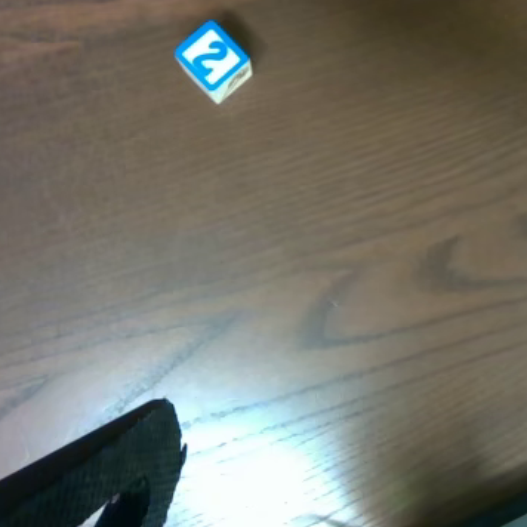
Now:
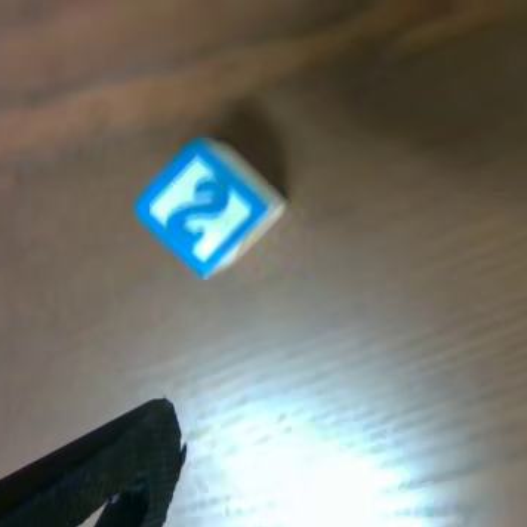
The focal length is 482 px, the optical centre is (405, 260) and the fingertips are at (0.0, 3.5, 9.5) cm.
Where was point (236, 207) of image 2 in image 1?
[231, 57]
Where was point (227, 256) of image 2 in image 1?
[223, 86]
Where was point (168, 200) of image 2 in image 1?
[193, 49]
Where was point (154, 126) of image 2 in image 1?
[174, 21]
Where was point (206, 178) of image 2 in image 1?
[215, 39]
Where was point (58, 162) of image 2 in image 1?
[114, 35]
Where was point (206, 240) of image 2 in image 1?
[214, 73]
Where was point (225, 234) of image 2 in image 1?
[225, 71]
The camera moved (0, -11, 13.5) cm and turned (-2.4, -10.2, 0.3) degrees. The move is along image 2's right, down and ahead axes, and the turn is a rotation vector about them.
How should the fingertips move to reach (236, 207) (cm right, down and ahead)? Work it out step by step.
Same point in image 1: (231, 57)
Lens distortion: small
Corrected for the turn = (231, 57) rotated by (2.4, 10.2, -0.3) degrees = (320, 44)
Shift in y = 44 − 207 = -163 px
Pixels from centre = 44 − 260 = -216 px
Depth = (focal length × move down − pixels from centre × move ahead) ÷ shift = (482 × (-11) − (-216) × 13.5) ÷ (-163) = (-5302 − (-2916)) ÷ (-163) = -2386 ÷ (-163) = 14.6 cm
Right of the camera = (x − centre x) × depth ÷ focal length = (236 − 405) × 14.6 ÷ 482 = -5.1 cm
Down from the camera = (y − centre y) × depth ÷ focal length = (207 − 260) × 14.6 ÷ 482 = -1.6 cm
From the fingertips = (right, down, depth) − fingertips = (-5.1, -1.6, 14.6) − (0.0, 3.5, 9.5) = (-5.1, -5.1, 5.1) cm
Between the fingers? no
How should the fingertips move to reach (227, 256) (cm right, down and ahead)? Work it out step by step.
Same point in image 1: (223, 86)
Lens distortion: small
Corrected for the turn = (223, 86) rotated by (2.4, 10.2, -0.3) degrees = (313, 73)
Shift in y = 73 − 256 = -183 px
Pixels from centre = 73 − 260 = -187 px
Depth = (focal length × move down − pixels from centre × move ahead) ÷ shift = (482 × (-11) − (-187) × 13.5) ÷ (-183) = (-5302 − (-2524.5)) ÷ (-183) = -2777.5 ÷ (-183) = 15.2 cm
Right of the camera = (x − centre x) × depth ÷ focal length = (227 − 405) × 15.2 ÷ 482 = -5.6 cm
Down from the camera = (y − centre y) × depth ÷ focal length = (256 − 260) × 15.2 ÷ 482 = -0.1 cm
From the fingertips = (right, down, depth) − fingertips = (-5.6, -0.1, 15.2) − (0.0, 3.5, 9.5) = (-5.6, -3.6, 5.7) cm
Between the fingers? no
